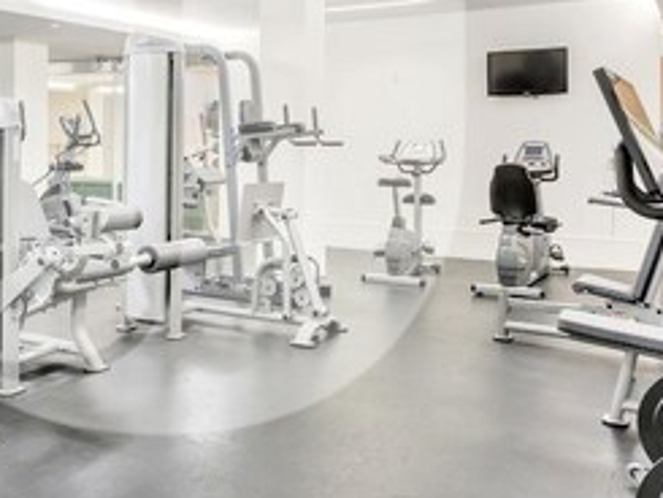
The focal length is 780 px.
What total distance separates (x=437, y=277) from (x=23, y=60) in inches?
216

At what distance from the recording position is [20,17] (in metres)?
7.31

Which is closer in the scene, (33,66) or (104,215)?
(104,215)

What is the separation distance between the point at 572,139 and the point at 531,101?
0.58 m

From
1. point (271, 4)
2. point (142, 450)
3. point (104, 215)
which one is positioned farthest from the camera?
point (271, 4)

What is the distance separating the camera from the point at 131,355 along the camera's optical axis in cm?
451

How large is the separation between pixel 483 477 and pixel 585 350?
2.26 metres

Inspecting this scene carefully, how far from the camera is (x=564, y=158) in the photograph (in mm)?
9021

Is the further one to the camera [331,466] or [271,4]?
[271,4]

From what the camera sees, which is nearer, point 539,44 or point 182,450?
point 182,450

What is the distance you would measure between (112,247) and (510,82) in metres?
6.09

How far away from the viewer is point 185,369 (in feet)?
14.2

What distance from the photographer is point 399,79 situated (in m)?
9.54

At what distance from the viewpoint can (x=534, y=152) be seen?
679 cm

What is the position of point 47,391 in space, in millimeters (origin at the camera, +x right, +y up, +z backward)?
(-1413, -705, -3786)

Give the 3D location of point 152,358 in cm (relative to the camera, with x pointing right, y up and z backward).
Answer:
(-104, -62, -449)

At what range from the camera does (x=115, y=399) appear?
3.74m

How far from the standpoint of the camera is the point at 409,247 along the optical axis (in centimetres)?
723

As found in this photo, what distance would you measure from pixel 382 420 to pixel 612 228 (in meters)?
5.75

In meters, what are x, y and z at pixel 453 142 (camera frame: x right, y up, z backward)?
(1.32, 1.27, -9.37)

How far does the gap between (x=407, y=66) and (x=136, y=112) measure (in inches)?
206

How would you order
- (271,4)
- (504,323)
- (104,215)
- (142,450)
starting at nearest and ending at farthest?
(142,450)
(104,215)
(504,323)
(271,4)

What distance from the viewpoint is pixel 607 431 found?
12.6 feet
